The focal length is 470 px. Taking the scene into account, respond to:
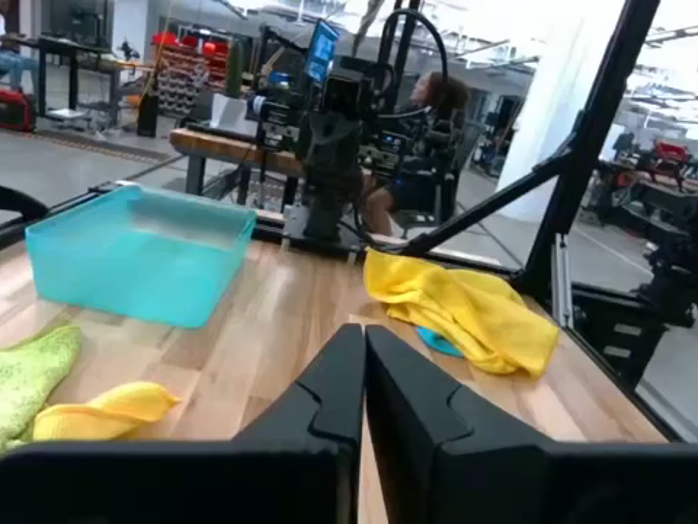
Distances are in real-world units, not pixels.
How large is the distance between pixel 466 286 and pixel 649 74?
174.05 inches

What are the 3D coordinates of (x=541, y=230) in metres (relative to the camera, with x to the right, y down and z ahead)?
(0.317, -0.051, 0.791)

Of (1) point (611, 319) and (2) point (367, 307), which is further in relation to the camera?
(1) point (611, 319)

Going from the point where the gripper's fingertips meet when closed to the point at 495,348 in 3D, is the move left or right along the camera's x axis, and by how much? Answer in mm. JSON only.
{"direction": "right", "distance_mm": 161}

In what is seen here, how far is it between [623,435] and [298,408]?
505 mm

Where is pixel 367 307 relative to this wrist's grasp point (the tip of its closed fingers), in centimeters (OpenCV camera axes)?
(1.8, 3.9, 50.3)

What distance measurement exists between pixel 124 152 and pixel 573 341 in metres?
4.95

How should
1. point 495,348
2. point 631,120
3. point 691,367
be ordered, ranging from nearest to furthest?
point 495,348
point 691,367
point 631,120

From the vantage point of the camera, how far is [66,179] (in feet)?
11.99

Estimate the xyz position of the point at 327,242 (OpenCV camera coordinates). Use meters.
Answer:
(-0.035, -0.032, 0.765)

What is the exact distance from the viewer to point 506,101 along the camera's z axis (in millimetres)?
4437

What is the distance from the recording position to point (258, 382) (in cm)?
41.0

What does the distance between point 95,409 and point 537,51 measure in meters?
4.78

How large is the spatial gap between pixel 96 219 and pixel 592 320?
0.79 meters

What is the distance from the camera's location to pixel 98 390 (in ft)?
1.16

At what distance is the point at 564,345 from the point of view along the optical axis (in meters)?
0.65

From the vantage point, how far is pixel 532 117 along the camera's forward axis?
14.412 feet

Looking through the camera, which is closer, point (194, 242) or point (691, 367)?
point (194, 242)

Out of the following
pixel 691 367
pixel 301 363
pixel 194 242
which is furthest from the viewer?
pixel 691 367

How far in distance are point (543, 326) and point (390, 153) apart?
0.28 meters

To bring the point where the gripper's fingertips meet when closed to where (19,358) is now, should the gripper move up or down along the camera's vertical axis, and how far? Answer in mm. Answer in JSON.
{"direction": "down", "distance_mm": 53}

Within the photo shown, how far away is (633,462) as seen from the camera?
0.117ft

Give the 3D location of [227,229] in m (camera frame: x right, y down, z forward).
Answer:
(-0.187, -0.050, 0.715)

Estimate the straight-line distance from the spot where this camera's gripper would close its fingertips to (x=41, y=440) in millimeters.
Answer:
262

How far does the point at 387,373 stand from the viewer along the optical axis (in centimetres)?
8.0

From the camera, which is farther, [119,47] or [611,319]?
[119,47]

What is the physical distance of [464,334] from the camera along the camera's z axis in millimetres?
563
